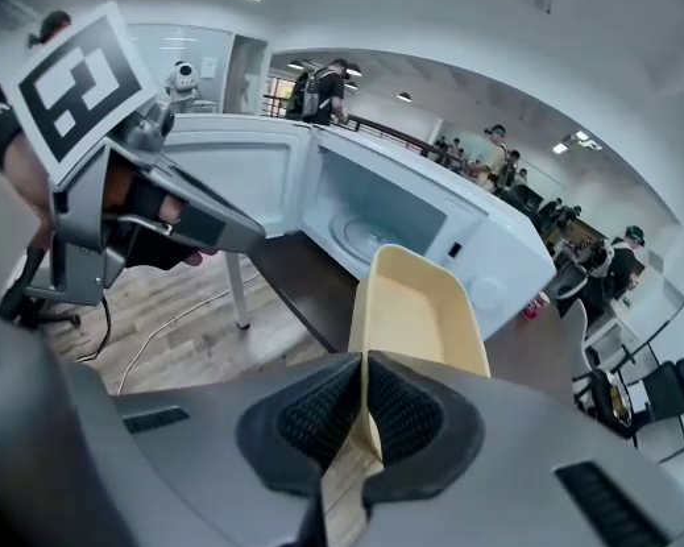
Camera distance of the spot at (211, 207), in mm? Number only. Answer: 118
Depth of the spot at (481, 247) from the viewer, in mm? Number only. Answer: 193
For this image, determine the depth of the spot at (476, 227). Report lengths in mm. Number only. Answer: 210
Give me the depth of the spot at (240, 363). Report lengths in mm. Number only. Answer: 970
does the spot at (226, 228) sit further than 59 millimetres away from the lens
Yes or no? Answer: yes
the spot at (252, 349) vs the spot at (323, 207), which is further away Answer: spot at (252, 349)
